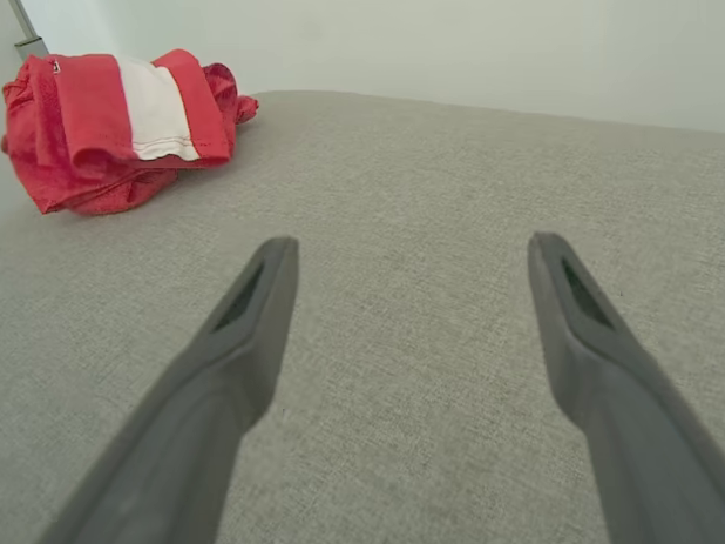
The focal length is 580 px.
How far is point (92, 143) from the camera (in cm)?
36.1
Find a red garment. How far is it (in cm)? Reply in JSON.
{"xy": [117, 120], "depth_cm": 38.9}
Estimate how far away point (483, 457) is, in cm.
19.9
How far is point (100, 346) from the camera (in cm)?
29.1
